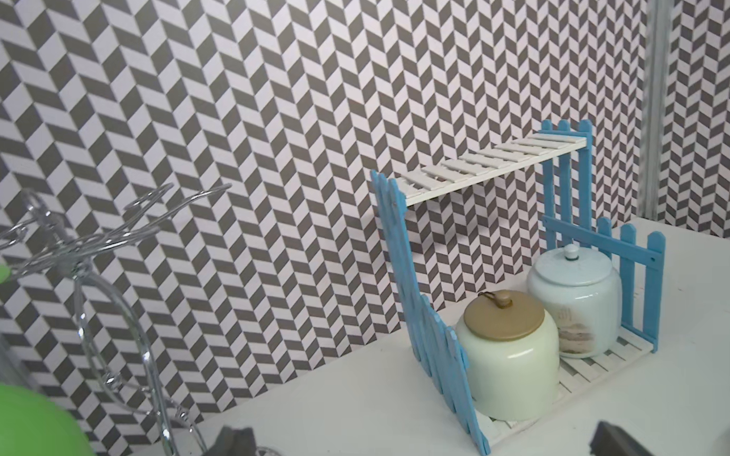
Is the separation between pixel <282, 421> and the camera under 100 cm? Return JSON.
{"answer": true}
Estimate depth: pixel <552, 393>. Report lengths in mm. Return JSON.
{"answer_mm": 404}
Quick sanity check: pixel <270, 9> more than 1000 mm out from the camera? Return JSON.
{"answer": false}
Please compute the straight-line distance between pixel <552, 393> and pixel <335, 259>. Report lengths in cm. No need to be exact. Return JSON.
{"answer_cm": 37}
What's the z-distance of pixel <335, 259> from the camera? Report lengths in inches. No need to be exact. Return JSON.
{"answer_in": 24}
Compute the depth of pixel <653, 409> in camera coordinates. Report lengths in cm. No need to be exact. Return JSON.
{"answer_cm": 38}
